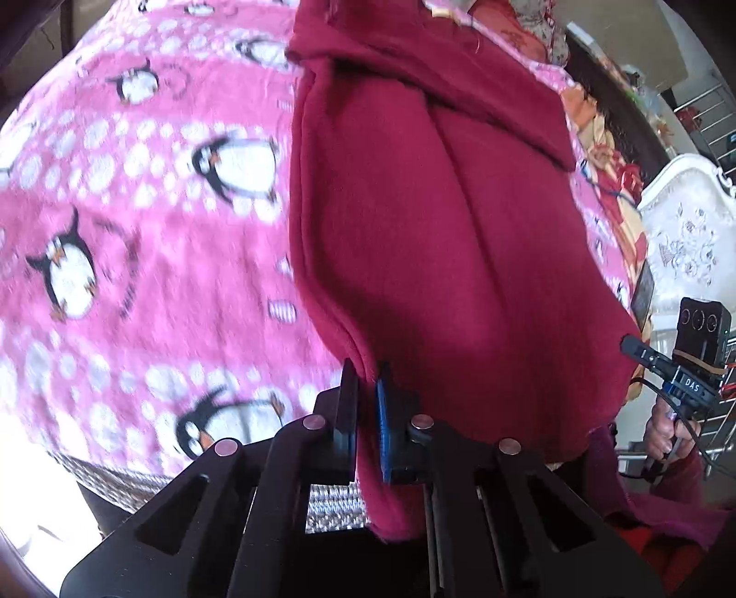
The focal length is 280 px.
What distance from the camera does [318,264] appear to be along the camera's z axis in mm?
135

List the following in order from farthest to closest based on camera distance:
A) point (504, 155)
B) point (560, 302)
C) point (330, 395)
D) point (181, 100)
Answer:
point (504, 155) > point (560, 302) > point (181, 100) > point (330, 395)

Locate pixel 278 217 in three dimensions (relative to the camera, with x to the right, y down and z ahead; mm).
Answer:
(-45, -44, 140)

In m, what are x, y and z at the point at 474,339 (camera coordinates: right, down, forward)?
(0.064, 0.022, 0.155)

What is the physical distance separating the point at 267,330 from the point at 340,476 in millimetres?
78

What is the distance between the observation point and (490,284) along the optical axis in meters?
0.17

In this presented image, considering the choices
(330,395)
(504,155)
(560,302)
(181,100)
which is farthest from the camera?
(504,155)

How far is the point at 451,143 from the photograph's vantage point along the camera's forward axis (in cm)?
20.0

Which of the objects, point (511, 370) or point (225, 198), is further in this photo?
point (511, 370)

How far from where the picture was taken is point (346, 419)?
0.267 ft

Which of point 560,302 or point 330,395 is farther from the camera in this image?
point 560,302

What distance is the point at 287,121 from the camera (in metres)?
0.15

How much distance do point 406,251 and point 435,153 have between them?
0.08 meters

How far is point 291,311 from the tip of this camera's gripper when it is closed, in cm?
4.5

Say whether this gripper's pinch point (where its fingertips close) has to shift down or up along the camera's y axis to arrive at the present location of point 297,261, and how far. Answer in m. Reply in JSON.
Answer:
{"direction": "up", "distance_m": 0.054}

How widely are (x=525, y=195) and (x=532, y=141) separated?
0.11m

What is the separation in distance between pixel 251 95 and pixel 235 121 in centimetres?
3.0

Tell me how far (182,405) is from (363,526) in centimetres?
12.1

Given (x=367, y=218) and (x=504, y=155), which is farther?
(x=504, y=155)

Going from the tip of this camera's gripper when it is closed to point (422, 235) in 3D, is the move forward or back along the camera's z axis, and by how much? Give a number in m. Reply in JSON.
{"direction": "forward", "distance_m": 0.029}

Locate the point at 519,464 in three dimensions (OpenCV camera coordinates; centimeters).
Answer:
(4.2, 4.4, 5.9)

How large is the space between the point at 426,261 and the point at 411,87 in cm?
15.9

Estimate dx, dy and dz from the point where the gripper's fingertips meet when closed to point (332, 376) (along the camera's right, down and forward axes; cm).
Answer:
(-1.5, 0.2, 0.3)

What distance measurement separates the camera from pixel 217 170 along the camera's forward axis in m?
0.13

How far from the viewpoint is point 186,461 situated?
9.4cm

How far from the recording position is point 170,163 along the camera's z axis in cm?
11.7

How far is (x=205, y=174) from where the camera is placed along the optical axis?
0.412ft
